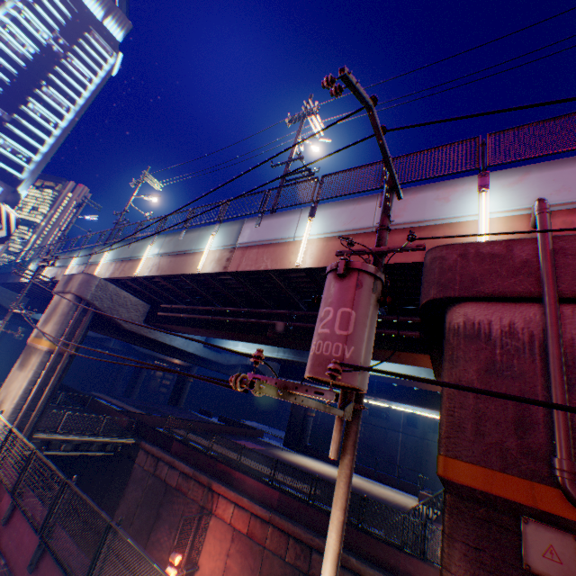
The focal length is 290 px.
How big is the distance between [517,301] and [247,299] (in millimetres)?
11127

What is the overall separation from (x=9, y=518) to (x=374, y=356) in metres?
12.3

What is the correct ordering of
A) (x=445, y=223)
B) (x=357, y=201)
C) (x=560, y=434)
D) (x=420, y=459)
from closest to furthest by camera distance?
(x=560, y=434)
(x=445, y=223)
(x=357, y=201)
(x=420, y=459)

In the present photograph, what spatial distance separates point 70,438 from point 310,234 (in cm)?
2042

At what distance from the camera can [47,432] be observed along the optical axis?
679 inches

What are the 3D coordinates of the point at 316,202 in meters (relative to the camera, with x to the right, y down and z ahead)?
(1.03, -3.08, 10.41)

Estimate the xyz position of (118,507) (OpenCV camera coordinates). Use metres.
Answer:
(-11.64, 15.04, 19.77)

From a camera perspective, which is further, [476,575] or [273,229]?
[273,229]

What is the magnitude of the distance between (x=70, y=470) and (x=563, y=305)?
3354 centimetres

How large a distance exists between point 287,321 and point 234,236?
14.2 ft

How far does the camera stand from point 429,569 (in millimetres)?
10859

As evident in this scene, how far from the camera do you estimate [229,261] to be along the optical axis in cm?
1155

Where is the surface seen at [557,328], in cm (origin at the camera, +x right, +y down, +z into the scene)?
(428, 64, 457)

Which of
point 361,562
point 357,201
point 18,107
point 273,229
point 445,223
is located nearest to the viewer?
point 445,223

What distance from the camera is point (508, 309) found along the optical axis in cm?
525

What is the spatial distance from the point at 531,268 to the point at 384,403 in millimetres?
28412

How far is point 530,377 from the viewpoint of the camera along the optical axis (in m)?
4.68

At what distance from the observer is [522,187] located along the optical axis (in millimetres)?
6816

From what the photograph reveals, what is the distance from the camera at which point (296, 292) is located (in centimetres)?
1208

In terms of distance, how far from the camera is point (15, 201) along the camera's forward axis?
43.9 metres

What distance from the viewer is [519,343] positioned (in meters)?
4.95

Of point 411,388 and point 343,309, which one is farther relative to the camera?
point 411,388

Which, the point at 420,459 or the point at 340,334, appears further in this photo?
the point at 420,459
